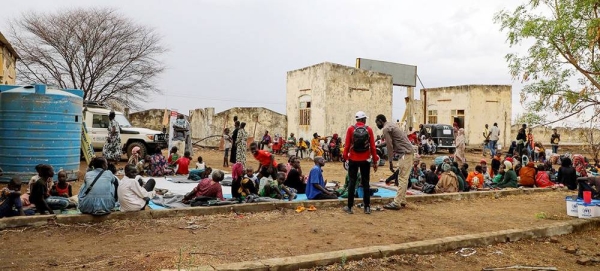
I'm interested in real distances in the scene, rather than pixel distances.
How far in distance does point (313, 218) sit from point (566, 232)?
3.55m

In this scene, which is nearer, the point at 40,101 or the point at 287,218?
the point at 287,218

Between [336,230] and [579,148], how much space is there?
27083 millimetres

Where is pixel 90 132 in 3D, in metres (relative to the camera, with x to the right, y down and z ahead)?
(-6.61, -0.09, 14.34)

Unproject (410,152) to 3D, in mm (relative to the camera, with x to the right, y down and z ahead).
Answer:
(1796, 276, 7387)

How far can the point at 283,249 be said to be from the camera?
4879 mm

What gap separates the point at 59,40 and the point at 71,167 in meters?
15.1

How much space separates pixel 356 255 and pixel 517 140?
45.9 ft

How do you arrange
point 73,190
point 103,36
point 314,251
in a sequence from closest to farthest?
1. point 314,251
2. point 73,190
3. point 103,36

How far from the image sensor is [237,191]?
8.03 meters

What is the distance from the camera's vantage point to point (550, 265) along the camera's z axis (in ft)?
16.1

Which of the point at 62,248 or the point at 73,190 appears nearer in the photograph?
the point at 62,248

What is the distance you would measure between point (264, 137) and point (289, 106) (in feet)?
10.5

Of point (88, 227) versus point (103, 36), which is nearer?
point (88, 227)

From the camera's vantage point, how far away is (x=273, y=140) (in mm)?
21453

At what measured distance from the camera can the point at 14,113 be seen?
9.15m

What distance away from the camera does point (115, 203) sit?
20.7 ft

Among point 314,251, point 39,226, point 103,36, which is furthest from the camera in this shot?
point 103,36

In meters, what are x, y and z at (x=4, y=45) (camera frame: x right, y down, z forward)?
(-11.93, -3.63, 18.34)

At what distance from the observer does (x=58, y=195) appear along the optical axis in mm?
7125

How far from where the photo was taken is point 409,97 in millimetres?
26828

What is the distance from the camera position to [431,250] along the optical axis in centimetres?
507

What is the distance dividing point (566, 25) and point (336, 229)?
6683mm
